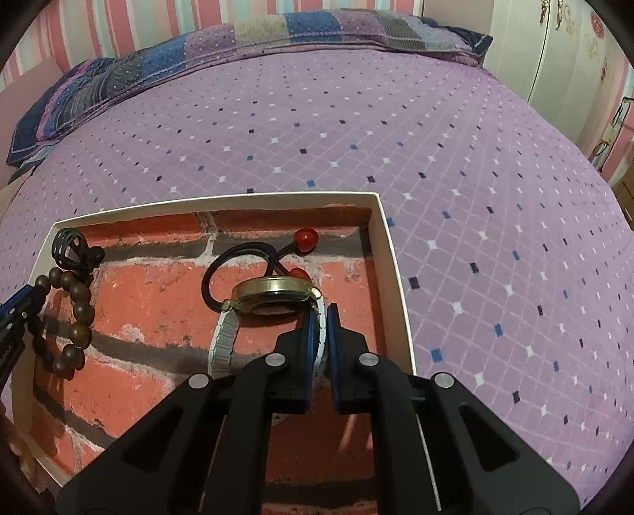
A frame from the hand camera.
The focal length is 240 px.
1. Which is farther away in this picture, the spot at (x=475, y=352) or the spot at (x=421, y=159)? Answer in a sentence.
The spot at (x=421, y=159) is further away.
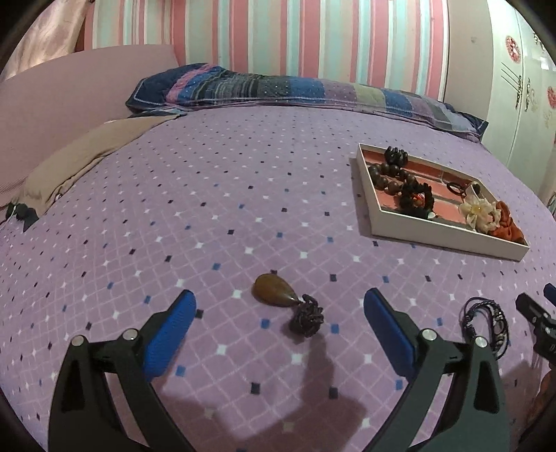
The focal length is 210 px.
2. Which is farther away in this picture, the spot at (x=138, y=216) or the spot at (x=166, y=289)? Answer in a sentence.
The spot at (x=138, y=216) is further away.
